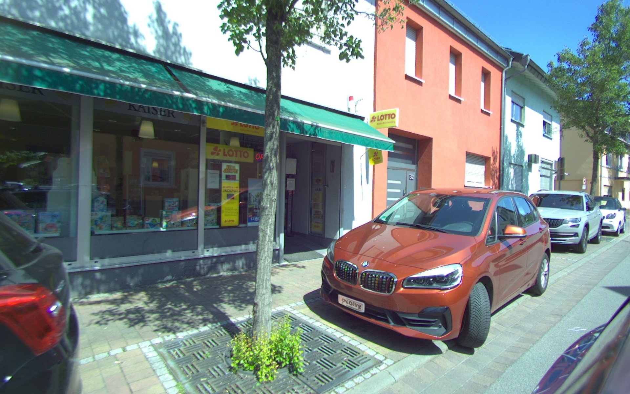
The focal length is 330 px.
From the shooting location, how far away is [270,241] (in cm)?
632

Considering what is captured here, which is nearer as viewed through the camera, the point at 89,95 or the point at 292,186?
the point at 89,95

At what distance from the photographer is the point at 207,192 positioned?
700 cm

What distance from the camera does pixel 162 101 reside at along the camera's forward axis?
3.76 meters

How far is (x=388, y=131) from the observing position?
8.76 meters

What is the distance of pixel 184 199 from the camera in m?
6.21

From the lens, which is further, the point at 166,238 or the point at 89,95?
the point at 166,238

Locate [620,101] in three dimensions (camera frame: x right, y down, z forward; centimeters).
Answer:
(1079, -305, 1134)

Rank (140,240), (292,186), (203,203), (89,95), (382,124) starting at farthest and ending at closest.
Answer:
(292,186) > (382,124) > (203,203) > (140,240) > (89,95)

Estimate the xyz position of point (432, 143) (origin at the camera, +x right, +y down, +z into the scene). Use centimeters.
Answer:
(381, -150, 1022)

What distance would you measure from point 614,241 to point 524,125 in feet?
21.6

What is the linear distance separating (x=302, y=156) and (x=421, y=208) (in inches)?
159

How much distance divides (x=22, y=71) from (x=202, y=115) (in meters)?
1.69

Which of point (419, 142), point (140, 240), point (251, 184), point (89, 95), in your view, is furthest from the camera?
point (419, 142)

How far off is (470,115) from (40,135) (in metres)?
14.5

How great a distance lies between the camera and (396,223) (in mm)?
4302

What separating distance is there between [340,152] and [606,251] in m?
8.37

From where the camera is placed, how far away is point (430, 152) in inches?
405

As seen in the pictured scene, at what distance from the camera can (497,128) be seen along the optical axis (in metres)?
13.4

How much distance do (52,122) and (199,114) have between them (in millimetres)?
6787

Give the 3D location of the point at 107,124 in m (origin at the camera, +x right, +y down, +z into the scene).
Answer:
(-5.24, -1.69, 8.38)

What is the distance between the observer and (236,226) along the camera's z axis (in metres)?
5.90
